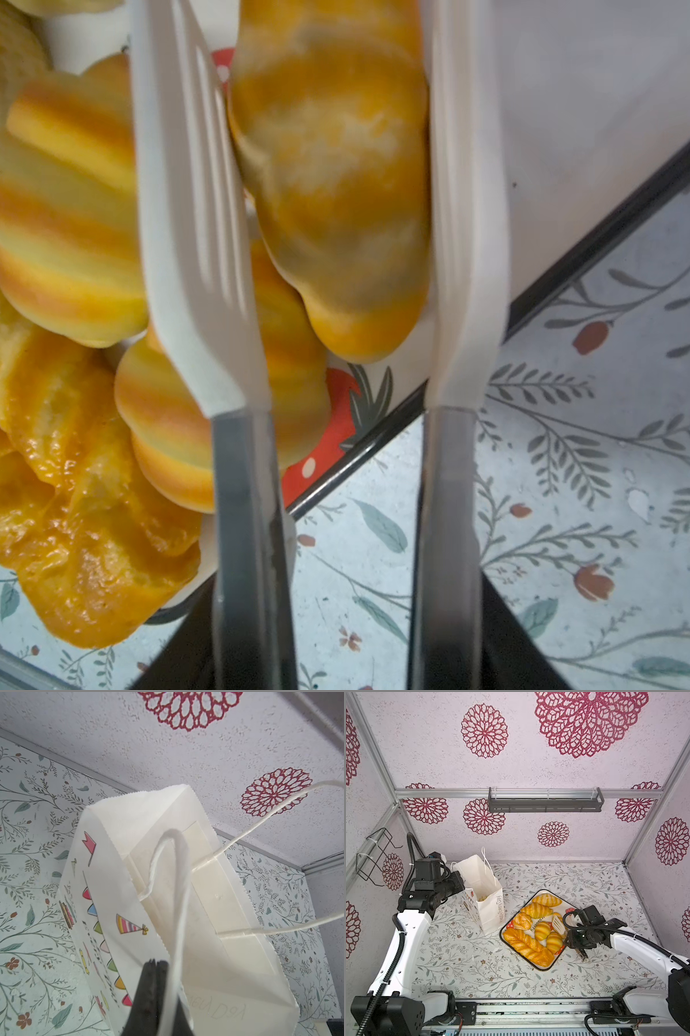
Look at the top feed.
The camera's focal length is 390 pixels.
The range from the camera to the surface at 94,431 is 0.15 meters.
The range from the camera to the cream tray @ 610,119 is 0.10 meters.
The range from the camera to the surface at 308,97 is 0.08 meters.
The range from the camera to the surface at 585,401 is 0.12 meters.
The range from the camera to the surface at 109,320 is 0.13 meters.
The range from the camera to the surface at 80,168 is 0.11 meters.
